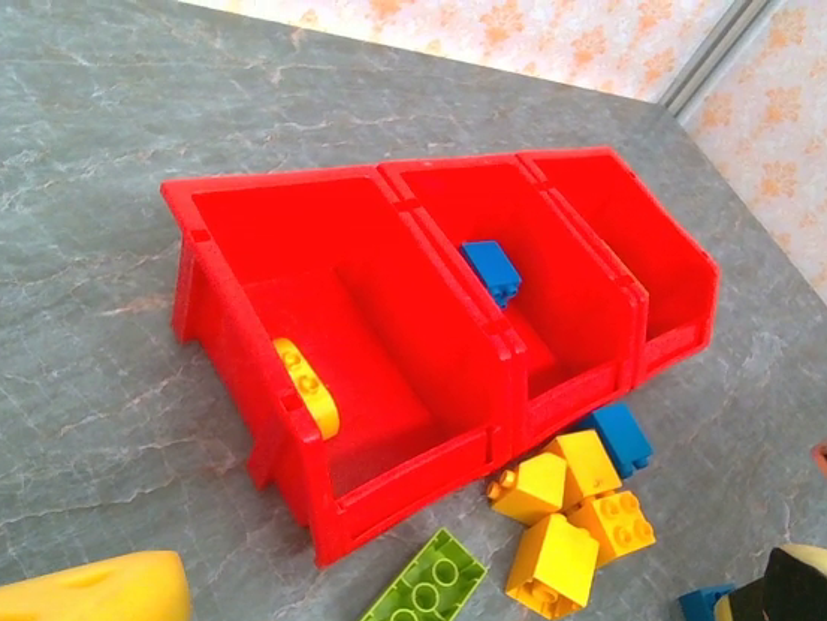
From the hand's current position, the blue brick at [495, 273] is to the right.
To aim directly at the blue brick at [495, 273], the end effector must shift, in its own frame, down.
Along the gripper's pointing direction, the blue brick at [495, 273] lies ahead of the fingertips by 0.318m.
